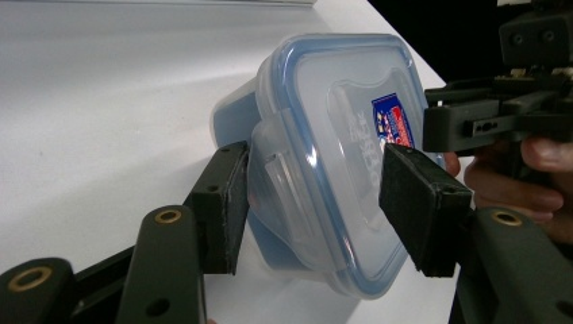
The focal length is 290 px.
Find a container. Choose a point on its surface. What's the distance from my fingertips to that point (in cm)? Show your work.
Where the fingertips would meet: at (313, 178), depth ≈ 11.2 cm
Container: at (335, 92), depth ≈ 10.9 cm
Ahead = object depth - fingertip depth = 10.9 - 11.2 = -0.3 cm
Right of the fingertips ≈ 0.8 cm
Down from the fingertips ≈ -3.2 cm
Straight-line distance = sqrt(ahead^2 + right^2 + down^2) = sqrt((-0.3)^2 + 0.8^2 + (-3.2)^2) = 3.3 cm
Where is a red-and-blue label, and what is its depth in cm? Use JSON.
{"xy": [392, 126], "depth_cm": 14.2}
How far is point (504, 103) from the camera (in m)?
0.145
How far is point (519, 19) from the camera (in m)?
0.190
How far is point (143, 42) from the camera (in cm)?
16.3
